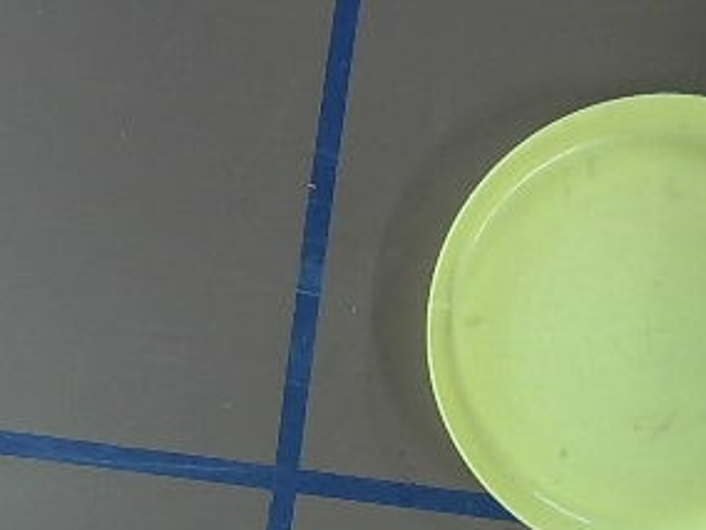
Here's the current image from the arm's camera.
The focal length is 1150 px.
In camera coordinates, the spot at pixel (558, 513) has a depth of 47 centimeters.
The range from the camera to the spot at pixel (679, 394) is 48 centimeters.
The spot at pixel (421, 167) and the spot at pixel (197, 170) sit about 9 centimeters from each other.
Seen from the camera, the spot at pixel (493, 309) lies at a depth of 47 centimeters.
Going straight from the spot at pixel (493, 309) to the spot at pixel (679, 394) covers 8 centimeters.
